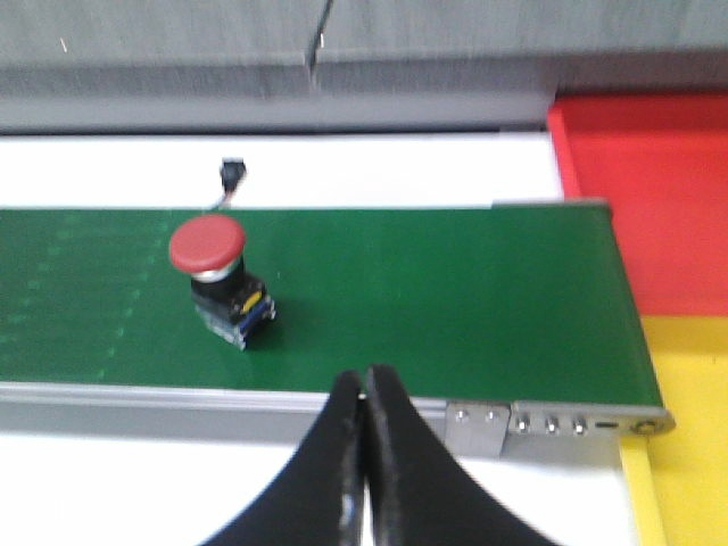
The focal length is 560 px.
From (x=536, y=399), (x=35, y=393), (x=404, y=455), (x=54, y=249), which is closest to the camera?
(x=404, y=455)

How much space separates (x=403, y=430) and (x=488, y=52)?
0.455 metres

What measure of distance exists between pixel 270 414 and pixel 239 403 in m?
0.027

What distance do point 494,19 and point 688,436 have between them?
1.247ft

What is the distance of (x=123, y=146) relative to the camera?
591 mm

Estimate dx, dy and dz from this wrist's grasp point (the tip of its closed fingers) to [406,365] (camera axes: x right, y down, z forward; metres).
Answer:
(0.023, 0.027, 0.195)

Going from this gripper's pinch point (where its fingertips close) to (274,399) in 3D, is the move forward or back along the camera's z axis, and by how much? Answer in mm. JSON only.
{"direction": "forward", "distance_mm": 193}

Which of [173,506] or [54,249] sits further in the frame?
[54,249]

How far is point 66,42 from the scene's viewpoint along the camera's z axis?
0.552m

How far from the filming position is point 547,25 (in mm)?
502

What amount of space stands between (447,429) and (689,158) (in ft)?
1.185

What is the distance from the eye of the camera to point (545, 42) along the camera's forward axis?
1.585ft

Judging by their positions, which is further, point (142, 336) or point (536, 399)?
point (142, 336)

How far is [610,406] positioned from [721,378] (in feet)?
0.429

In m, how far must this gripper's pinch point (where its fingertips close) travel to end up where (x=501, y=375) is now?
0.203

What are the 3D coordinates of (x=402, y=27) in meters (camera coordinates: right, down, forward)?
(0.039, -0.216, 0.523)

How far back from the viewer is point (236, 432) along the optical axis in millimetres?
358

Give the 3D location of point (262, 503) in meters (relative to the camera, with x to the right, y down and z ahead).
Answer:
(-0.012, 0.030, 0.069)

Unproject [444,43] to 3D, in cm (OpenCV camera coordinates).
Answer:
(7.4, -19.1, 49.6)

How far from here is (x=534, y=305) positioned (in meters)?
0.332

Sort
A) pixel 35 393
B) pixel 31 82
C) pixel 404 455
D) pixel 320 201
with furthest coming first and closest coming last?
pixel 31 82 > pixel 320 201 > pixel 35 393 > pixel 404 455

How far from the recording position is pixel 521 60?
481mm

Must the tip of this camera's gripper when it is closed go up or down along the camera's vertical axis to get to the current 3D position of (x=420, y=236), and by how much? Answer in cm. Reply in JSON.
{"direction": "up", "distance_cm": 4.8}

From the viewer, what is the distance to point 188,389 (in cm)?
31.5

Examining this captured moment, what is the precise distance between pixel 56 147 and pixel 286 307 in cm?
40.4

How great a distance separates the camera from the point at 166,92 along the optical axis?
54.0 cm
